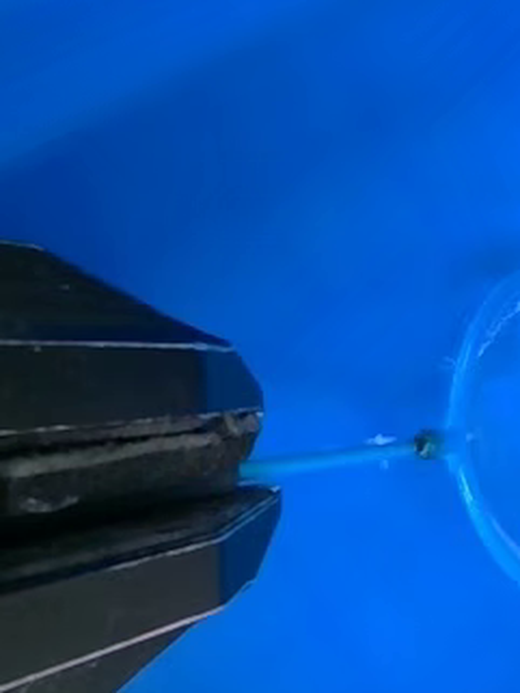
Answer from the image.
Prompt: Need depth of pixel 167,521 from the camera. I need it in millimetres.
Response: About 70 mm.

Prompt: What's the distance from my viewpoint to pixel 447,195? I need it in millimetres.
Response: About 171 mm.

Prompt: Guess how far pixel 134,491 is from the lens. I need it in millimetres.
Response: About 71 mm.

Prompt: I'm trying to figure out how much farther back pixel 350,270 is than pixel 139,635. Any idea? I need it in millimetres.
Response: About 97 mm.

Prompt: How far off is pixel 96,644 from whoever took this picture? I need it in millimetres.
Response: About 61 mm.

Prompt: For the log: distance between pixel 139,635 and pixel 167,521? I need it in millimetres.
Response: About 10 mm.

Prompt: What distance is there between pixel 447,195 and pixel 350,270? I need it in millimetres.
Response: About 28 mm.

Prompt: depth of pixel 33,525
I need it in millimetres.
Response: About 64 mm.

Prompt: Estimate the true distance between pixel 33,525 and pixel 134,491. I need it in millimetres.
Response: About 9 mm.

